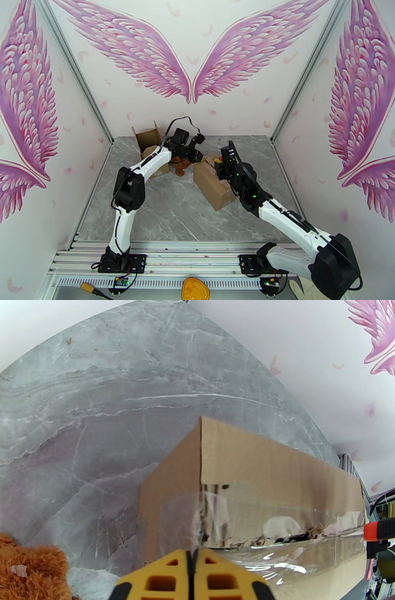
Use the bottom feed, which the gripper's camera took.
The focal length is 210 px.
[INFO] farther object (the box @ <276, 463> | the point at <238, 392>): point at <238, 392>
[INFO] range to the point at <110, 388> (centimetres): 27
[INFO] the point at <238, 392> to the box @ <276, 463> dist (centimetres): 29
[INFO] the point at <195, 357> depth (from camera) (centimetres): 36
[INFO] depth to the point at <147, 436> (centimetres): 27
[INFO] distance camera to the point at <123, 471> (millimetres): 241
